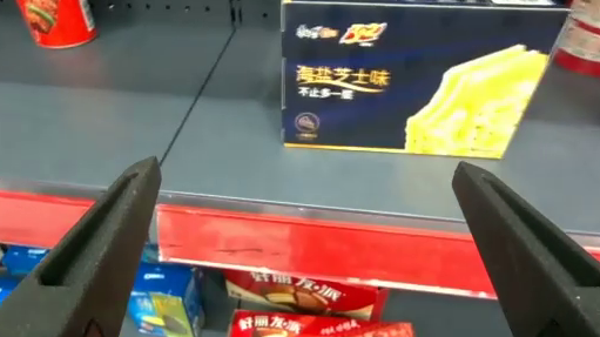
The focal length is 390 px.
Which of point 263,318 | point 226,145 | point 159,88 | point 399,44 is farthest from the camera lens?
point 263,318

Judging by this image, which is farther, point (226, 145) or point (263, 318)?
point (263, 318)

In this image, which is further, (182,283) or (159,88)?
(182,283)

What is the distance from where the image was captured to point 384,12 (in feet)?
0.728

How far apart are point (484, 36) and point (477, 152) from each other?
8.3cm

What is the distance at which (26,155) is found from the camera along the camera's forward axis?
275 mm

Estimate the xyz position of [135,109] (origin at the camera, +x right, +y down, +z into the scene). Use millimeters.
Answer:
(-141, -50, 323)

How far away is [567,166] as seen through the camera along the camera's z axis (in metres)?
0.278

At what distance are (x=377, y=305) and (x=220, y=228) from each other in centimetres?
36.1

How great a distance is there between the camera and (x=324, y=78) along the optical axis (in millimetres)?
249

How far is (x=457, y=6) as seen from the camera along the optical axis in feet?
0.714

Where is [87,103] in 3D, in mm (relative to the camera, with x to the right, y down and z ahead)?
(-187, -57, 328)

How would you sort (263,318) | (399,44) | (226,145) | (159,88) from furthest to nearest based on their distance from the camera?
(263,318) > (159,88) > (226,145) > (399,44)

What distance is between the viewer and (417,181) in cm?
25.8

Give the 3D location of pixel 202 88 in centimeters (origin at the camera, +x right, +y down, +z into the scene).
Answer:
(-9.0, -7.3, 34.9)

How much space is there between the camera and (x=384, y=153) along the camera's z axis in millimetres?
280

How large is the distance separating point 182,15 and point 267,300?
1.375 ft

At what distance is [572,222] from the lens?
0.783ft

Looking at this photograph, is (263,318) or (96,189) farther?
(263,318)

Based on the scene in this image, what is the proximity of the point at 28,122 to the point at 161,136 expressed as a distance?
0.118 m

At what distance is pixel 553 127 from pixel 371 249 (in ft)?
0.622

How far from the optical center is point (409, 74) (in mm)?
243

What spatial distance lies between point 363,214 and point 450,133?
0.289ft
